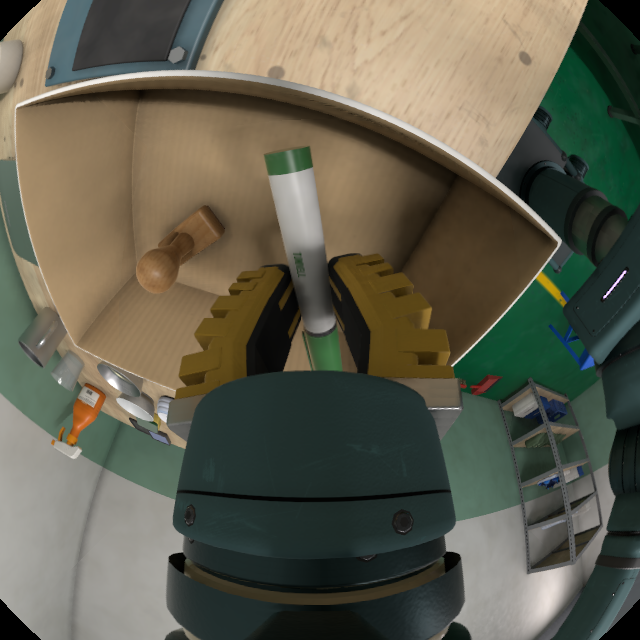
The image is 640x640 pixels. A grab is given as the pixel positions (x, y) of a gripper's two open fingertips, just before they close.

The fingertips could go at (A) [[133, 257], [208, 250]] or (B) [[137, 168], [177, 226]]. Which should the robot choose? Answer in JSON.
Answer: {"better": "A", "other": "misses"}

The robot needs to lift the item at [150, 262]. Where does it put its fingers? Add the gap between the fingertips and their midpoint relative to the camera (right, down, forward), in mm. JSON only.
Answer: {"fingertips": [[148, 232], [189, 284]], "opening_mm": 52, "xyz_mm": [-112, -45, 162]}

